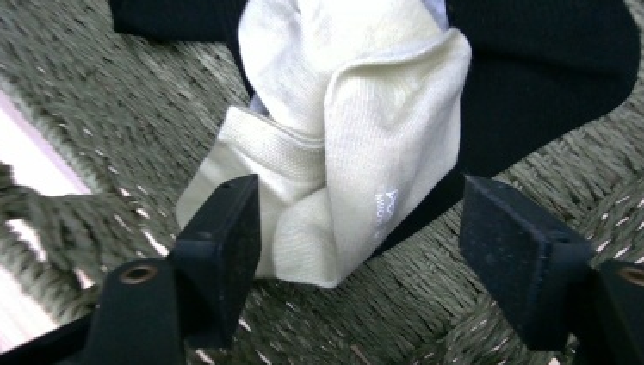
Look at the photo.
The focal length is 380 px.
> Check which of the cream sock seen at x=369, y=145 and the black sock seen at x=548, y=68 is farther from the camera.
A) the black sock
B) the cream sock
A) the black sock
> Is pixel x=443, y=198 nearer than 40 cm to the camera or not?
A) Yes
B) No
A) Yes
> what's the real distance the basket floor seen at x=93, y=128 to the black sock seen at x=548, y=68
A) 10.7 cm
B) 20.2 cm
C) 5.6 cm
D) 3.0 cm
B) 20.2 cm
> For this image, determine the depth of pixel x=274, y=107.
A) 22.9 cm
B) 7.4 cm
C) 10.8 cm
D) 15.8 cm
D) 15.8 cm
